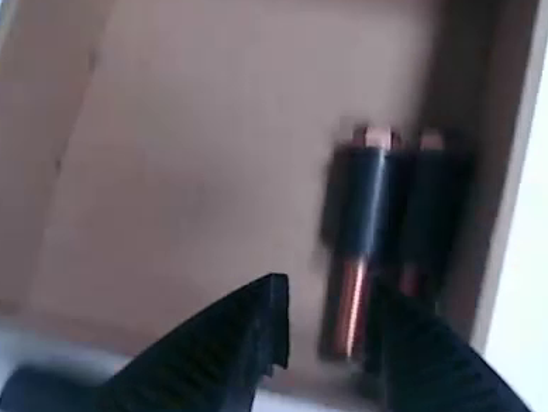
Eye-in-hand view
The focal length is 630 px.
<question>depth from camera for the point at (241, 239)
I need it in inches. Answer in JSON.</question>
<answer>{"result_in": 8.7}</answer>
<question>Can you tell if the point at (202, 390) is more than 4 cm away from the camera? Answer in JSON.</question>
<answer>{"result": true}</answer>
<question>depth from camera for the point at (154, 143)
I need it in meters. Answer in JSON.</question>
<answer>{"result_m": 0.232}</answer>
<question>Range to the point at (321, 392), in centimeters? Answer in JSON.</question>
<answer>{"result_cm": 18.2}</answer>
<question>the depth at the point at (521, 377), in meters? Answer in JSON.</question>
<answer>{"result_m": 0.200}</answer>
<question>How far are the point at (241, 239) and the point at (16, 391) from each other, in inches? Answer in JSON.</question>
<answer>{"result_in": 3.3}</answer>
